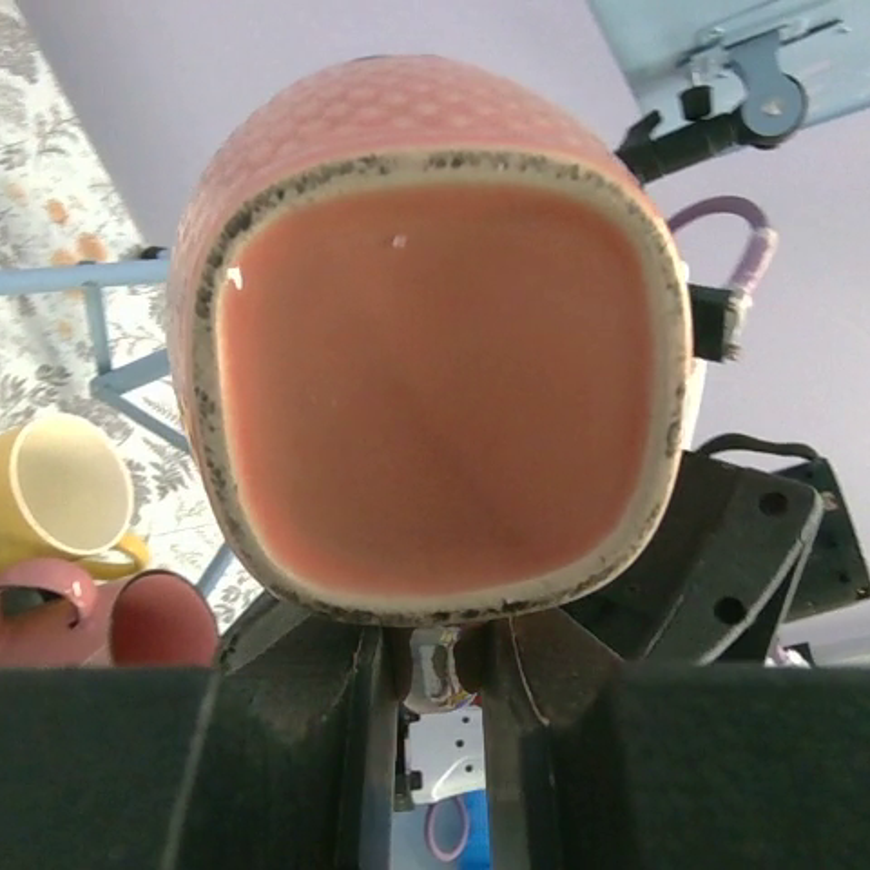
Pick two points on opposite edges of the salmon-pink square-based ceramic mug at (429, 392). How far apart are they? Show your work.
Physical span ~ 6.7 cm
Edges: (429, 57), (429, 624)
Span in pixels = 624 - 57 = 567 px
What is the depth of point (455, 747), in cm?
56.1
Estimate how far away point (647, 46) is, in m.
0.394
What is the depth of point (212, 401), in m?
0.077
